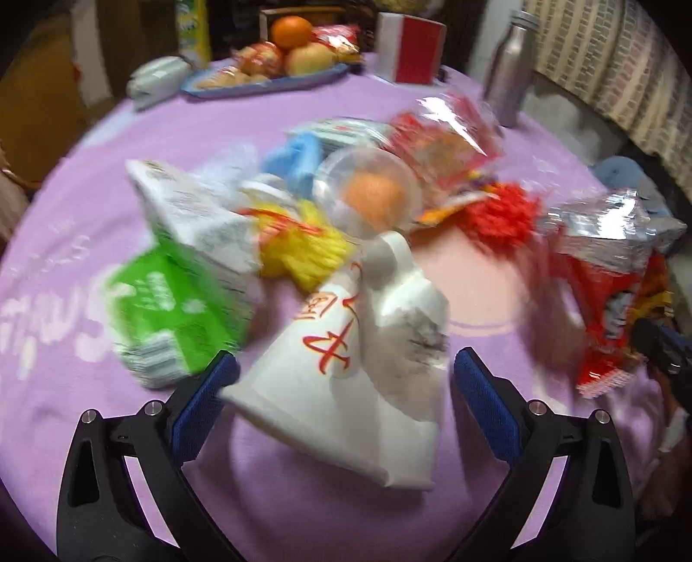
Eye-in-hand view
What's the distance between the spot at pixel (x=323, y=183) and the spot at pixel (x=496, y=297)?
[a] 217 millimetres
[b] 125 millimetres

[b] 125 millimetres

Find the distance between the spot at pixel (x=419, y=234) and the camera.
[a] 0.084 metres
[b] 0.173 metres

[b] 0.173 metres

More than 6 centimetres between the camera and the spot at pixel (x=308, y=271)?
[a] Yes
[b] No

[a] Yes

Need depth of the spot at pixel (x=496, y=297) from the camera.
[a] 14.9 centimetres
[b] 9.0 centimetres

[a] 14.9 centimetres

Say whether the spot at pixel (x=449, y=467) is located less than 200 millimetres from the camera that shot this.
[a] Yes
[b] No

[a] Yes

